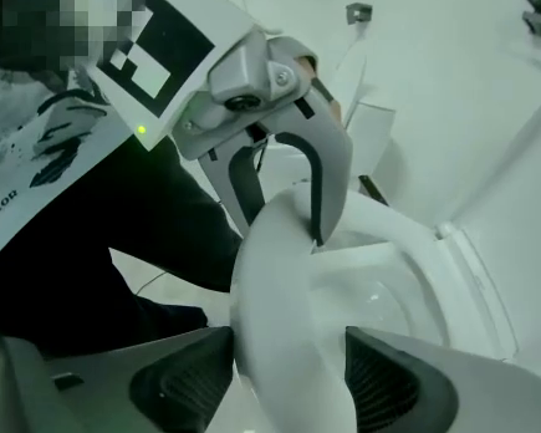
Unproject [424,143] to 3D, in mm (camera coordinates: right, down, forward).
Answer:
(648, -332, 639)

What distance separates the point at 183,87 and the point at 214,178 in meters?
0.07

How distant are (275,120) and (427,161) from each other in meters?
0.86

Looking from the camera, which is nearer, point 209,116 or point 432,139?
point 209,116

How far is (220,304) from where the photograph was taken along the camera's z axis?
2.539ft

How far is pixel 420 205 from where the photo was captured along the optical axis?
0.69 m

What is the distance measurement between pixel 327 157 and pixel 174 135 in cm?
10.9

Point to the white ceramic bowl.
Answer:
(387, 275)

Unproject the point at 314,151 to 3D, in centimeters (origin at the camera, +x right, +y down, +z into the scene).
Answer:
(2.6, -4.1, 11.4)

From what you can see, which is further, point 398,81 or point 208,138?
point 398,81

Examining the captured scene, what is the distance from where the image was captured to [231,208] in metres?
0.15

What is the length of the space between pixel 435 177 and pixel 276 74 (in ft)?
2.75

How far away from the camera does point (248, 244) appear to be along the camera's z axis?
12.5 centimetres

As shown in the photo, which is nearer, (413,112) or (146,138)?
(146,138)

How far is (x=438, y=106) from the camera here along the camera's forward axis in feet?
1.73

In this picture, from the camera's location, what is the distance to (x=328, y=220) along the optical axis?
135mm

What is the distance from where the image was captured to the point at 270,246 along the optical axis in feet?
0.42

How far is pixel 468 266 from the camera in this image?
0.868 feet
